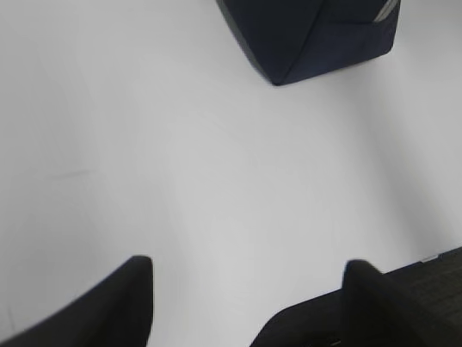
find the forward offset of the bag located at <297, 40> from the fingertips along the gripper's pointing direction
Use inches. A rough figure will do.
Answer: 12
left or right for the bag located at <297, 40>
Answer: right
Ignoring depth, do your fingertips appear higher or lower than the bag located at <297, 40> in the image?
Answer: lower
